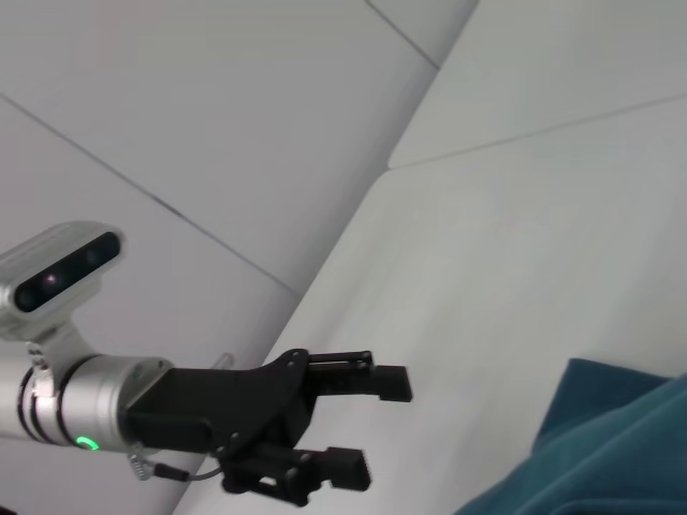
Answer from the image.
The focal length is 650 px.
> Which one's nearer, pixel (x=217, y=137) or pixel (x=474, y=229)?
Pixel (x=474, y=229)
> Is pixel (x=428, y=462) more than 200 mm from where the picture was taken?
Yes
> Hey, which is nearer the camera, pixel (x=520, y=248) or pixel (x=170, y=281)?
Pixel (x=520, y=248)
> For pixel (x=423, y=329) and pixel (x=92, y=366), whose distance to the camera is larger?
Pixel (x=423, y=329)
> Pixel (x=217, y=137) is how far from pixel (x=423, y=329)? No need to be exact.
Approximately 427 mm
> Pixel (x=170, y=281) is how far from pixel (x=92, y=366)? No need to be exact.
Approximately 449 mm
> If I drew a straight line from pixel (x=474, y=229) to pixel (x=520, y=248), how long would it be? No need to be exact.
Approximately 80 mm
